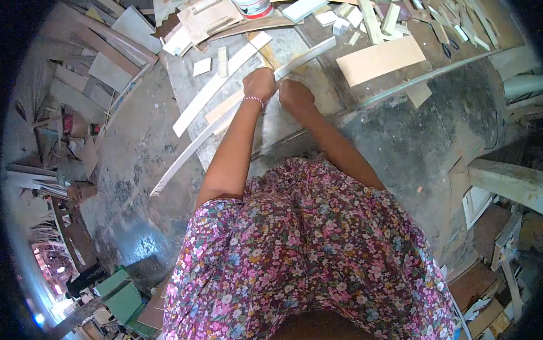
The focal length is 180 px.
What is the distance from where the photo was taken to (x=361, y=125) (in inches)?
46.95

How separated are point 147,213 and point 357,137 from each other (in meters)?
2.483

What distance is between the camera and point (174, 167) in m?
0.492

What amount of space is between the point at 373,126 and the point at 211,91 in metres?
1.169

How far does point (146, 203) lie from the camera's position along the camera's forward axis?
74.31 inches

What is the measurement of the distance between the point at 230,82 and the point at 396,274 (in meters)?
0.559

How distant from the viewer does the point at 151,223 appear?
6.458 ft

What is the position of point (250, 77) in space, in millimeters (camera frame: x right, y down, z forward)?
(-48, -205, 369)

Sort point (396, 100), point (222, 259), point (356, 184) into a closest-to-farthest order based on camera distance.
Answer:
point (222, 259), point (356, 184), point (396, 100)

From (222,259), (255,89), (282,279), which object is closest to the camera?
(282,279)

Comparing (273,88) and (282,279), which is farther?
(273,88)

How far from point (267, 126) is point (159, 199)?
1.889 m

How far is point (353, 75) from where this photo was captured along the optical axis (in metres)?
0.349

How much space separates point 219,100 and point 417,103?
153.0 centimetres

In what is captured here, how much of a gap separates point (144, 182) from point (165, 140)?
689 millimetres

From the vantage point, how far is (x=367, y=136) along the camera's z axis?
119.3 cm

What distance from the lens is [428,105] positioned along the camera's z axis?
42.35 inches

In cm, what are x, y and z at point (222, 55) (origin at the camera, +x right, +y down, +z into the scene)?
(-15.2, -34.3, 45.8)

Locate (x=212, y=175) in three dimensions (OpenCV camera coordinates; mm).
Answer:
(-87, 8, 260)

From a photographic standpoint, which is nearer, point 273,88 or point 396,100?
point 273,88

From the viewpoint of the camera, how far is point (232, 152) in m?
0.278

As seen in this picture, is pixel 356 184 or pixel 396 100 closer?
pixel 356 184

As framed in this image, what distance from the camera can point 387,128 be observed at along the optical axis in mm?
1154
